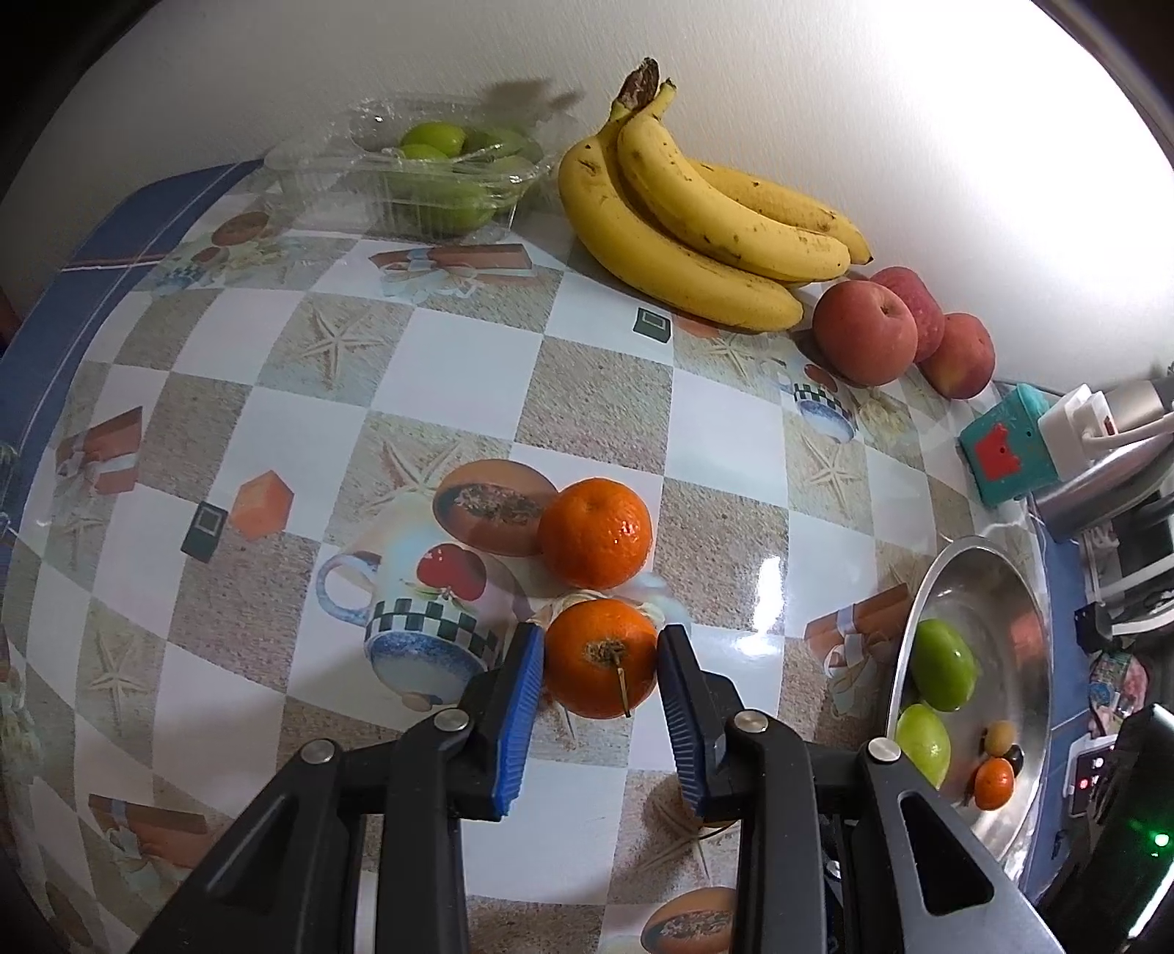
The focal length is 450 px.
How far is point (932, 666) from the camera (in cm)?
17.9
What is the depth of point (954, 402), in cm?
31.3
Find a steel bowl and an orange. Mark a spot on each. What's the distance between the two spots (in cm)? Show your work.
Steel bowl: pixel (972, 588), depth ≈ 22.1 cm
Orange: pixel (596, 528), depth ≈ 15.0 cm
Gap across the image ≈ 25.7 cm
Depth gap = 22.1 - 15.0 = 7.1 cm
Straight-line distance = √(gap across the image² + depth gap²) = √(25.7² + 7.1²) = 26.7 cm
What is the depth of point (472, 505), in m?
0.17
